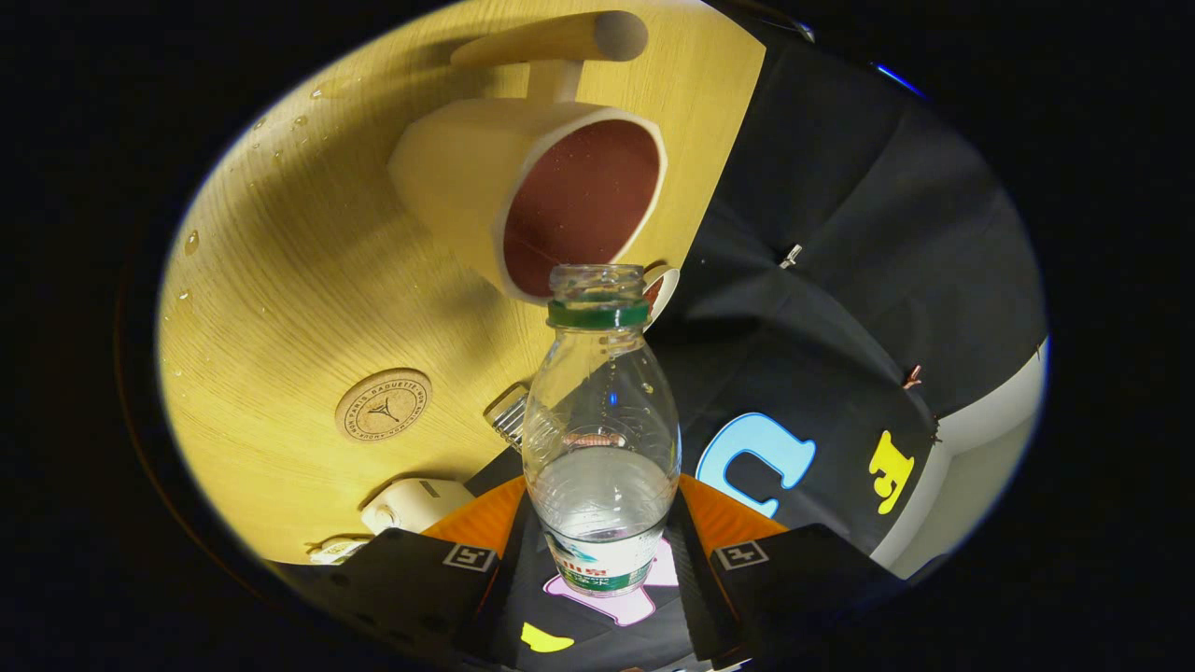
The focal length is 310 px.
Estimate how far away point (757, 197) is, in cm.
77.9
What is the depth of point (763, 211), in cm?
80.2
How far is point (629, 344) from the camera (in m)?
0.094
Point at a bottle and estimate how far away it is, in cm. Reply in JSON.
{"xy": [599, 427], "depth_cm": 9.2}
